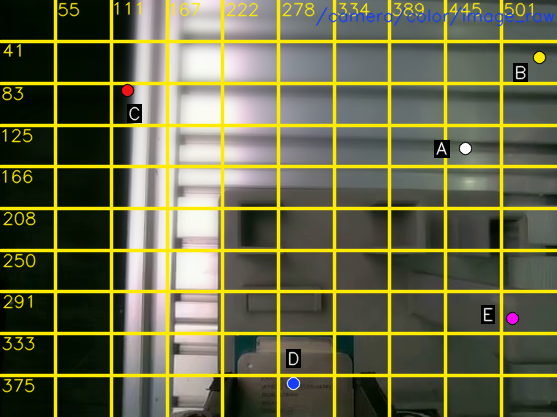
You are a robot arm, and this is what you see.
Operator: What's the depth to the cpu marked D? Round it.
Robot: 15 cm
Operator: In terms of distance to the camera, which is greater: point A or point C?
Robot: point C
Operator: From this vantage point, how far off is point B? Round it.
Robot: 33 cm
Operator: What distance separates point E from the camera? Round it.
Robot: 17 cm
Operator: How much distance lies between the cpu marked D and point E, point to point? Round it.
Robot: 10 cm
